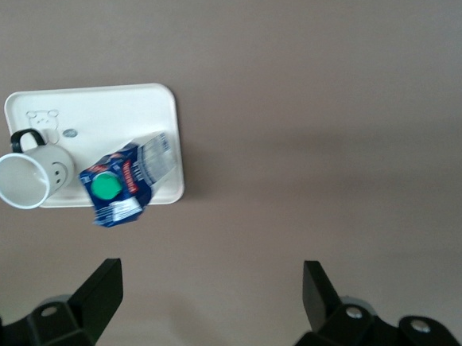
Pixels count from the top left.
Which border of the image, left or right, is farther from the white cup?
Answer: Right
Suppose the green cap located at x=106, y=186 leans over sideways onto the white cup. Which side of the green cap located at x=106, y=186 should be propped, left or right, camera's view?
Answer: Left
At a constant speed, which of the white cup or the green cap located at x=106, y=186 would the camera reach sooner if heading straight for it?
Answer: The green cap
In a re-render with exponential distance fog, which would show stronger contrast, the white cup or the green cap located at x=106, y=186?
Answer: The green cap
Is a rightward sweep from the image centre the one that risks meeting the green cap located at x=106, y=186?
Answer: No
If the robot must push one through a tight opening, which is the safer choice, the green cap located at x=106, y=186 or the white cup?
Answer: The green cap
